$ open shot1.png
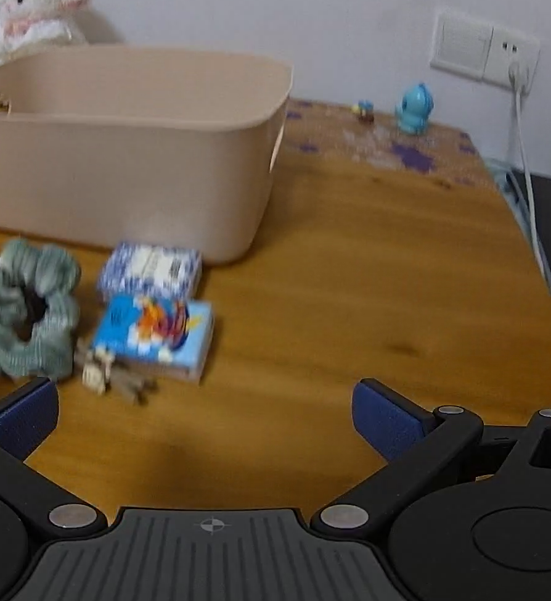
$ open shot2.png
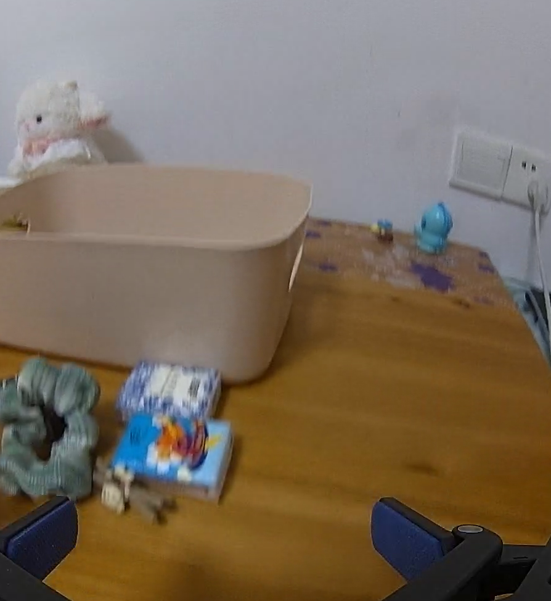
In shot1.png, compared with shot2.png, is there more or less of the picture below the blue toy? More
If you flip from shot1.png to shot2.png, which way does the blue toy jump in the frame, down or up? Down
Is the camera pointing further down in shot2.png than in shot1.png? No
